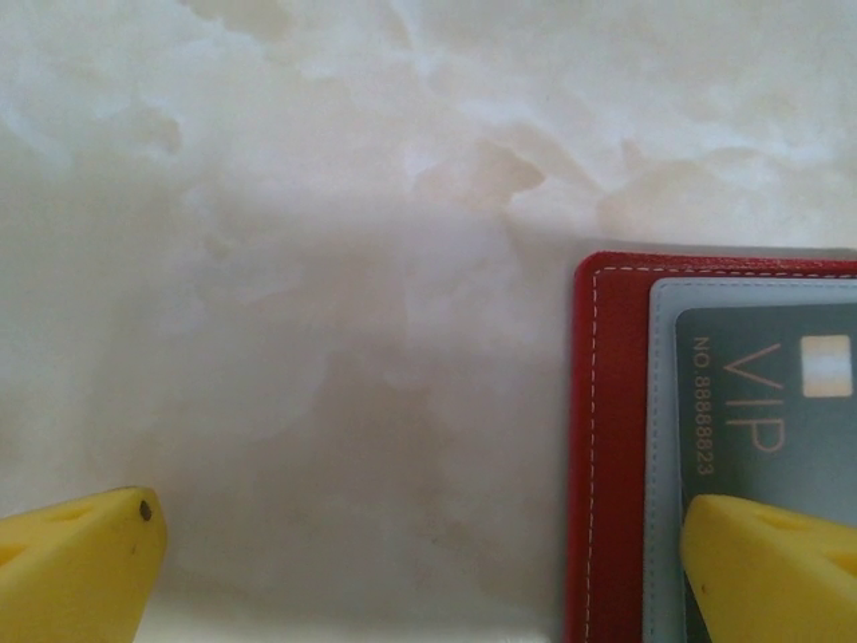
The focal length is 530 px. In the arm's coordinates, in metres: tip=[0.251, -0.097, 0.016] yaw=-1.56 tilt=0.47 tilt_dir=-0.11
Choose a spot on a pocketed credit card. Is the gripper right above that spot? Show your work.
Pocketed credit card: pixel (784, 417)
Where the gripper would land: (421, 505)
Offset right in the picture ≈ 0.063 m
Offset up in the picture ≈ 0.018 m
Picture right, in the arm's axes = (cos(yaw), sin(yaw)) = (cos(-1.56), sin(-1.56)) = (0.011, -1.000)
Picture up, in the arm's axes = (-sin(yaw), cos(yaw)) = (1.000, 0.011)
Move = offset right × picture right + offset up × picture up = 0.063 × (0.011, -1.000) + 0.018 × (1.000, 0.011) = (0.019, -0.063) m
Target = tip + move = (0.251, -0.097) + (0.019, -0.063) = (0.270, -0.160) m
Length of the move = √(0.019² + (-0.063)²) = 0.066 m
Lined up (within 0.02 m)? 0.066 ≥ 0.02, so no
